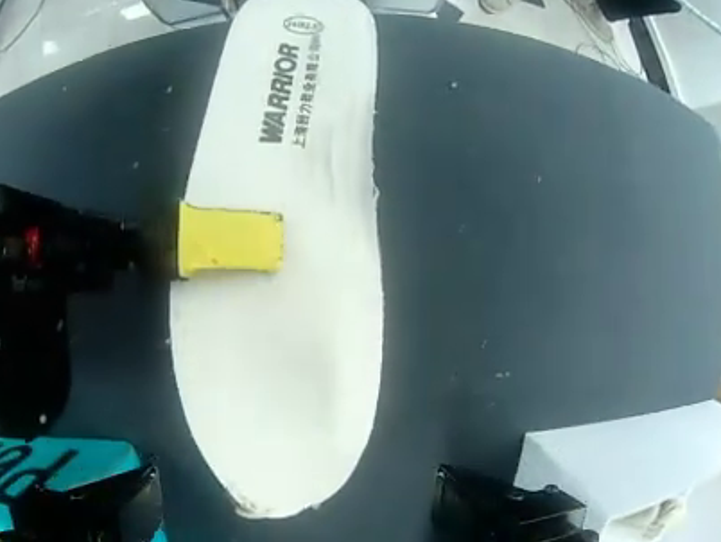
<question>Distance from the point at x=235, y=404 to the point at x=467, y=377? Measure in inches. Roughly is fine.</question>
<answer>Roughly 9 in.</answer>
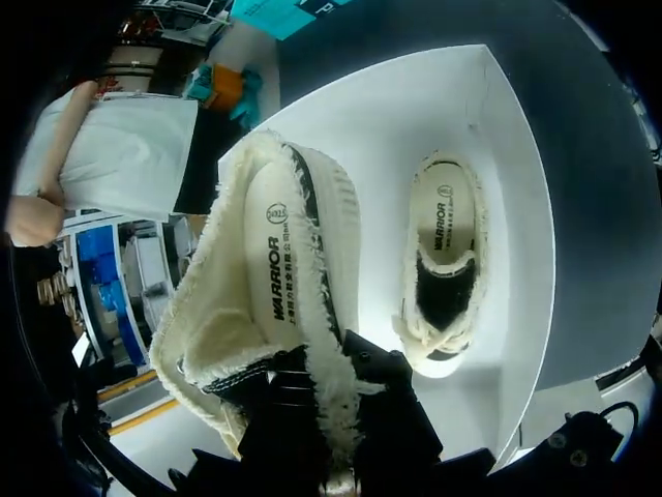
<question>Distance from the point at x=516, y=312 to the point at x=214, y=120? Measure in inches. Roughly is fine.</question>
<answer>Roughly 32 in.</answer>
